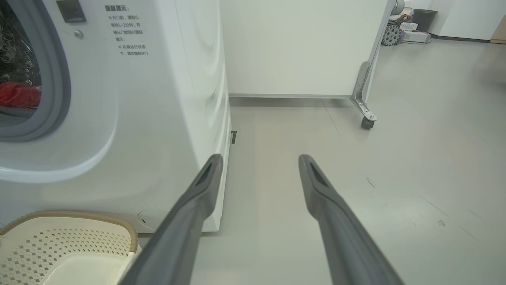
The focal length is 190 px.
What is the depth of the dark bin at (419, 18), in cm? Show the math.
Actual span ≈ 29.0 cm
Endpoints: (412, 17), (432, 22)
Span in pixels = √((432 − 412)² + (22 − 17)²) = 21 px
Depth = focal length × actual span ÷ span in pixels = 190 × 29.0 ÷ 21 = 262.4 cm
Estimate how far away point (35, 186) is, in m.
0.318
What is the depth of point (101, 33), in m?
0.182
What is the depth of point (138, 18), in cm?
17.4
